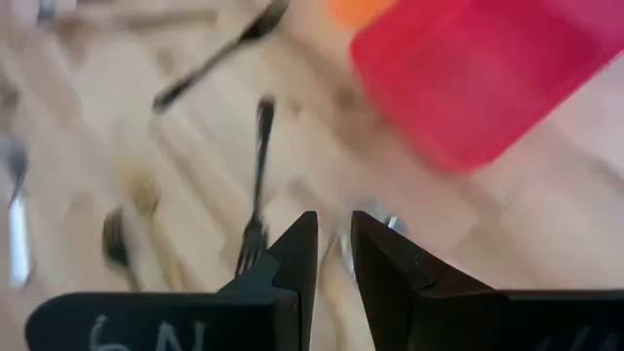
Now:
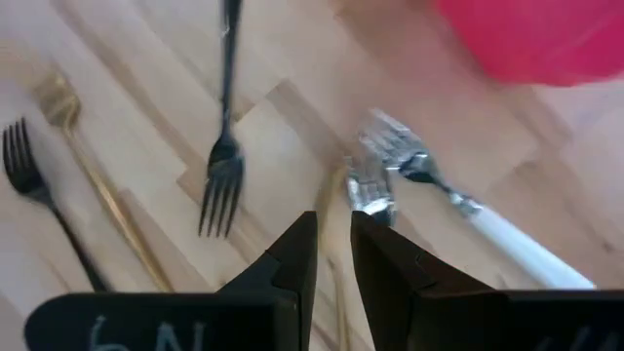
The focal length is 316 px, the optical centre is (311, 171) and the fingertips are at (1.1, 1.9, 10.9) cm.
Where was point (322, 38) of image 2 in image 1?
[323, 149]
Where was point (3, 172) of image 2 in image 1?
[99, 245]
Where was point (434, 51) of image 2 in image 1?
[398, 154]
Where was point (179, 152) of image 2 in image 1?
[224, 229]
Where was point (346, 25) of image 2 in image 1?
[339, 140]
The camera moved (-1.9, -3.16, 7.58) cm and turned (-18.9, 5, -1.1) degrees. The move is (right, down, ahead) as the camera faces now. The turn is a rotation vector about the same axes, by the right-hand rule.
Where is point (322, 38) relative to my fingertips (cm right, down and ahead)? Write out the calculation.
In image 1: (323, 149)
Lens distortion: small
With the camera's turn undone = (323, 149) rotated by (18.9, -5, 1.1) degrees = (297, 38)
Disparity in x = 297 - 322 = -25 px
Pixels from centre = 297 - 311 = -14 px
Depth = (focal length × move right - pixels from centre × move ahead) / disparity = (316 × (-1.9) - (-14) × 7.58) / (-25) = (-600.4 - (-106.12)) / (-25) = -494.28 / (-25) = 19.8 cm
Right of the camera = (x - centre x) × depth / focal length = (322 - 311) × 19.8 / 316 = 0.7 cm
Down from the camera = (y - centre y) × depth / focal length = (38 - 171) × 19.8 / 316 = -8.3 cm
From the fingertips = (right, down, depth) - fingertips = (0.7, -8.3, 19.8) - (1.1, 1.9, 10.9) = (-0.4, -10.2, 8.9) cm
Between the fingers? no
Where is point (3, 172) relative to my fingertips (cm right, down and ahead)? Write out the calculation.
In image 1: (99, 245)
Lens distortion: small
With the camera's turn undone = (99, 245) rotated by (18.9, -5, 1.1) degrees = (61, 136)
Disparity in x = 61 - 3 = 58 px
Pixels from centre = 61 - 311 = -250 px
Depth = (focal length × move right - pixels from centre × move ahead) / disparity = (316 × (-1.9) - (-250) × 7.58) / 58 = (-600.4 - (-1895)) / 58 = 1294.6 / 58 = 22.3 cm
Right of the camera ≈ -22.1 cm
Down from the camera ≈ 0.1 cm
From the fingertips = (right, down, depth) - fingertips = (-22.1, 0.1, 22.3) - (1.1, 1.9, 10.9) = (-23.2, -1.8, 11.4) cm
Between the fingers? no
